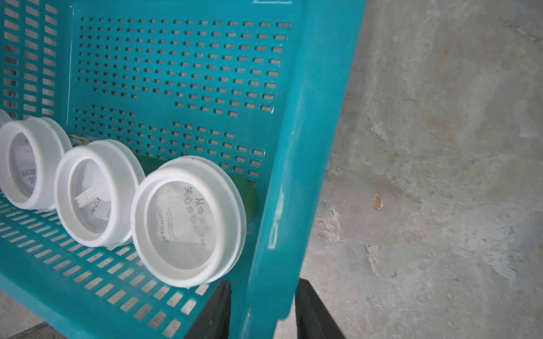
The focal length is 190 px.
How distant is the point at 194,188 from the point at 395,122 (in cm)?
15.2

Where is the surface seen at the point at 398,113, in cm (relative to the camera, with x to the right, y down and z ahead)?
(10.1, -4.5, 14.3)

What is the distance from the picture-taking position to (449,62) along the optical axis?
0.131 metres

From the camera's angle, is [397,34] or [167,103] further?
[167,103]

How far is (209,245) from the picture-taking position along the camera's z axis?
0.388 feet

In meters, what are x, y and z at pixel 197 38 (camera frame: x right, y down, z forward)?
(-0.068, -0.133, 0.194)

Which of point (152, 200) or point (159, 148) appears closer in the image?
point (152, 200)

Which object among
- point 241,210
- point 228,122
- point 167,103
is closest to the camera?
point 241,210

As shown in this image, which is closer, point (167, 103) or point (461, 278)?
point (461, 278)

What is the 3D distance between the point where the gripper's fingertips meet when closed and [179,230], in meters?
0.066

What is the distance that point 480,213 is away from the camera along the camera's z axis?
0.433 feet

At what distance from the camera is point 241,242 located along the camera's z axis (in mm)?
117

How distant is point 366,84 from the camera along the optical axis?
0.148 metres

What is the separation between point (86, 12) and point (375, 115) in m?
0.352

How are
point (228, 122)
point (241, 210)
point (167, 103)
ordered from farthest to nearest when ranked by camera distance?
1. point (167, 103)
2. point (228, 122)
3. point (241, 210)

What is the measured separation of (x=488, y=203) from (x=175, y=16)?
31.0 cm

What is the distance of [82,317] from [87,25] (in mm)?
307

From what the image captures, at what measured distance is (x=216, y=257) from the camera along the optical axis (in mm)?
109

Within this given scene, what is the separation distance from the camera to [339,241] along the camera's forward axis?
6.36 inches

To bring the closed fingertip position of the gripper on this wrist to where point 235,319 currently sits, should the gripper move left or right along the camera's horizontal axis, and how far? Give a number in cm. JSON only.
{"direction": "left", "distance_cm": 2.0}

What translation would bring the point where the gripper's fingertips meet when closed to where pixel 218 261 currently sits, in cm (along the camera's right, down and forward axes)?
(-2.7, -0.6, 1.4)

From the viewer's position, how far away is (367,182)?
0.499 ft

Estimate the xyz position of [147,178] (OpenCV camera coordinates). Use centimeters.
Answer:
(-7.4, 0.0, 12.2)

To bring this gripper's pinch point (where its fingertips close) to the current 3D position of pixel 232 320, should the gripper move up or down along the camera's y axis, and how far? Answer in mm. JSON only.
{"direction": "down", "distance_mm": 40}

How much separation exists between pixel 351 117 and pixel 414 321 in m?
0.157

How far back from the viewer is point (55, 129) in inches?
6.65

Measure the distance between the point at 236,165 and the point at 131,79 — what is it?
0.551 ft
